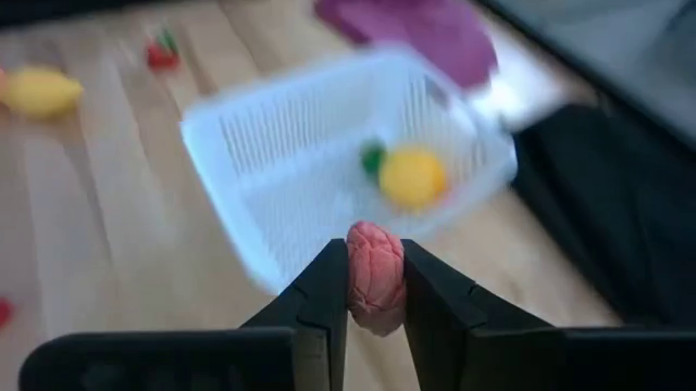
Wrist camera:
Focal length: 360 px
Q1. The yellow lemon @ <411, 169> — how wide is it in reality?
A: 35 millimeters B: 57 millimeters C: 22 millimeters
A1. B

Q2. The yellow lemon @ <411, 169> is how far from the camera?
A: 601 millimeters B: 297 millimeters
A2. B

